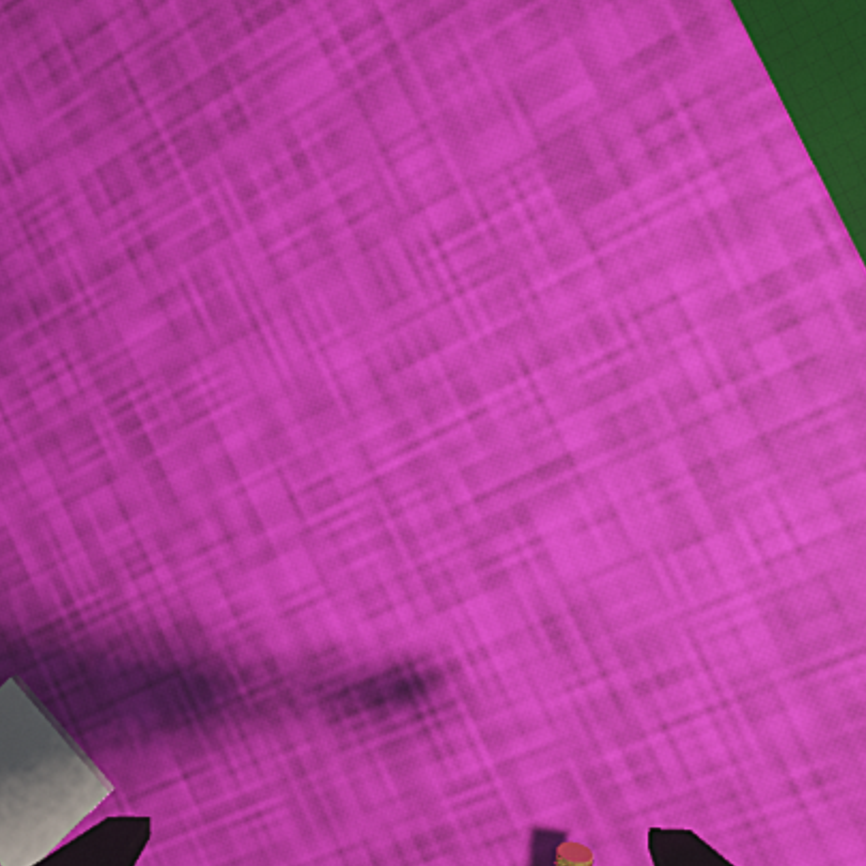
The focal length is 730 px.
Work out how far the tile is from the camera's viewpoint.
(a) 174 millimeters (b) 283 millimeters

(b) 283 millimeters

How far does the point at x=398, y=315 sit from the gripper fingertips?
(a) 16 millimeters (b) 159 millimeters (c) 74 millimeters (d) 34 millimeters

(b) 159 millimeters

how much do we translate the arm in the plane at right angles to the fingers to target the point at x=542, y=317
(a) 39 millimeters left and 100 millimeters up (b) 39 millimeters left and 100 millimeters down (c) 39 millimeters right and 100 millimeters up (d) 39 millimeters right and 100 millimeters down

(c) 39 millimeters right and 100 millimeters up

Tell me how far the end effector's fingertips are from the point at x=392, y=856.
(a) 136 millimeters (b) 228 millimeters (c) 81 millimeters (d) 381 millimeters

(a) 136 millimeters

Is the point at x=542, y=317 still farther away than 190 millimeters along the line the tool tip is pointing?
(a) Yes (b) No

(b) No

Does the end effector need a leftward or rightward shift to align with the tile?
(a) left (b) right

(a) left

